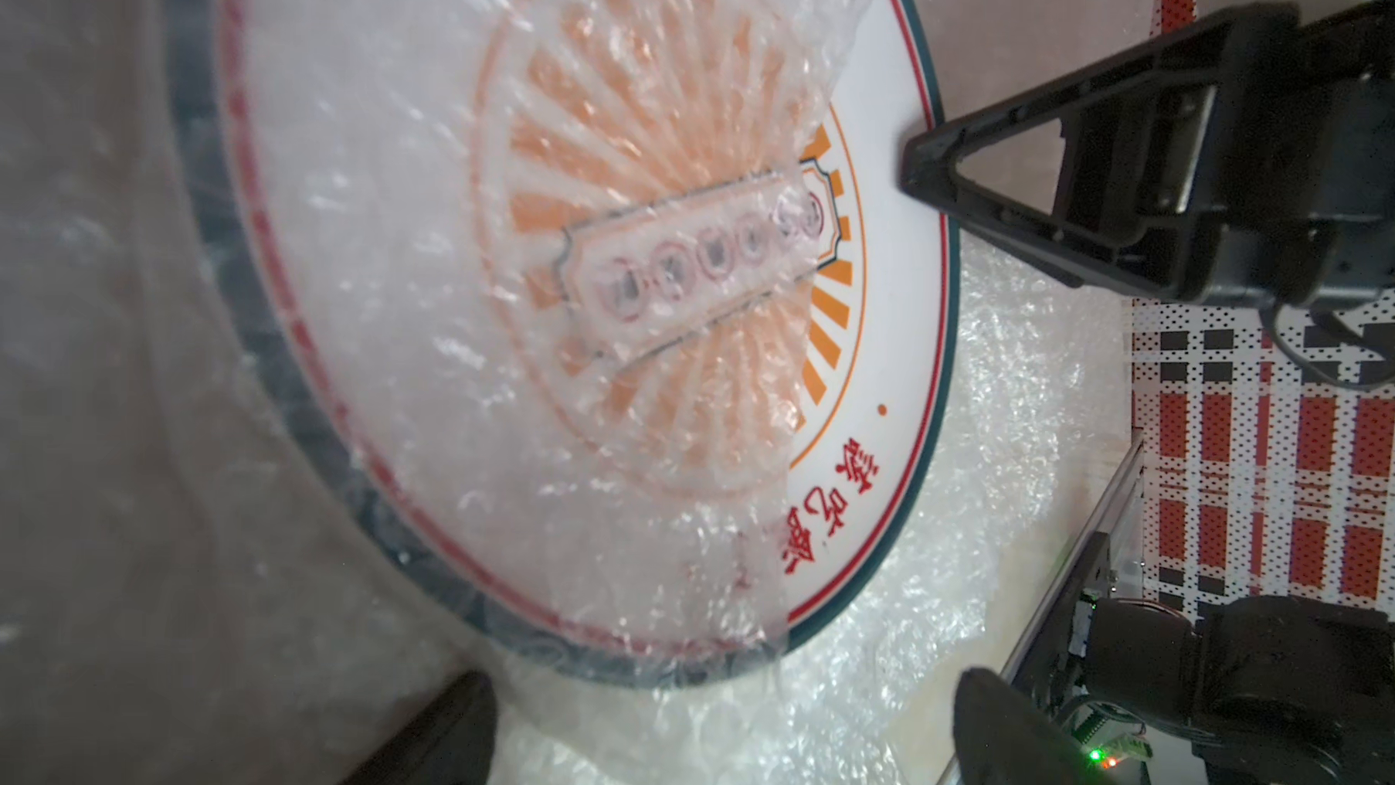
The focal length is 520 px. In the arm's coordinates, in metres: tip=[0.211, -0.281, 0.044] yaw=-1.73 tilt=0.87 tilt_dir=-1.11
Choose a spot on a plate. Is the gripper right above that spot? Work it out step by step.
Plate: at (336, 324)
Going straight down, the gripper lands at: (647, 655)
Error right in the picture ~ -0.054 m
Error up in the picture ~ 0.061 m
Picture right, in the arm's axes = (cos(yaw), sin(yaw)) = (cos(-1.73), sin(-1.73)) = (-0.159, -0.987)
Picture up, in the arm's axes = (-sin(yaw), cos(yaw)) = (0.987, -0.159)
Move = error right * picture right + error up * picture up = -0.054 * (-0.159, -0.987) + 0.061 * (0.987, -0.159) = (0.069, 0.044) m
New position = tip + move = (0.211, -0.281) + (0.069, 0.044) = (0.280, -0.237) m
Distance to move = sqrt(0.069**2 + 0.044**2) = 0.082 m
Lined up (within 0.02 m)? 0.082 >= 0.02, so no
